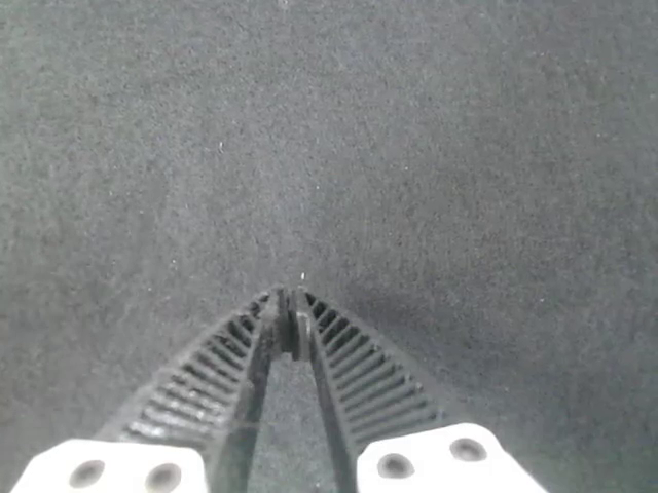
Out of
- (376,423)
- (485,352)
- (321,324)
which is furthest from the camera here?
(485,352)

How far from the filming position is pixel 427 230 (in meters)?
0.14

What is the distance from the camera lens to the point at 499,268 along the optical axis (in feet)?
0.44

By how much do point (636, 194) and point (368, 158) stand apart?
76 millimetres

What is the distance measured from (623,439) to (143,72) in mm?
180

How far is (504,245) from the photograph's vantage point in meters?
0.14

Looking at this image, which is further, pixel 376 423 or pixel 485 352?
pixel 485 352

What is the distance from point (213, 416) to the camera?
82 mm

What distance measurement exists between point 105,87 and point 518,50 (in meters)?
0.13

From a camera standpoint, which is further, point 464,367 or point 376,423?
point 464,367

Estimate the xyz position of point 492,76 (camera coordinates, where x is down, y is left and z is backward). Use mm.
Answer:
(-48, -50, -138)

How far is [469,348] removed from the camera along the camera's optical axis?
136 millimetres

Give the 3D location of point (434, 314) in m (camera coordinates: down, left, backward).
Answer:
(0.022, -0.033, -0.137)

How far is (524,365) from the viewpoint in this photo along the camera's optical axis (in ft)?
0.44

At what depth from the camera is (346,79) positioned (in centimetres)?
14.2

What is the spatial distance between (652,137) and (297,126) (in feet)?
0.33

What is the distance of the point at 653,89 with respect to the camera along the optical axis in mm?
132

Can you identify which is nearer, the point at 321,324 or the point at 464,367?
the point at 321,324

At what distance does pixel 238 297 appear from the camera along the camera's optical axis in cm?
14.4

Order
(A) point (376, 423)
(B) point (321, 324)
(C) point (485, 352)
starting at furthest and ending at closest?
(C) point (485, 352) > (B) point (321, 324) > (A) point (376, 423)

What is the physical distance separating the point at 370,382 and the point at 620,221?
0.300 ft

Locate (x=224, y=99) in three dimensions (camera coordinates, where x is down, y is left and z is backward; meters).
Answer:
(-0.044, 0.031, -0.147)

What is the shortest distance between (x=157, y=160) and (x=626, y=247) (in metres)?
0.14
